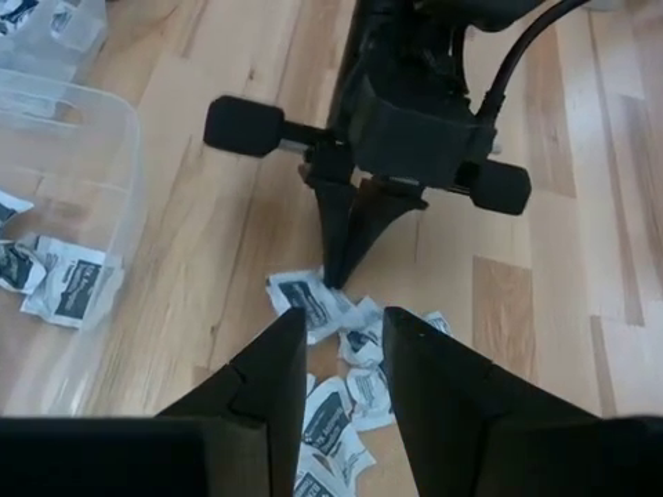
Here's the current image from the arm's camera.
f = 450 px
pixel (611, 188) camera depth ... 0.390m
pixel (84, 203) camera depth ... 0.284m
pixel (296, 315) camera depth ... 0.101m
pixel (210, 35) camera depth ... 0.369m
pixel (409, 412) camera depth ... 0.087m
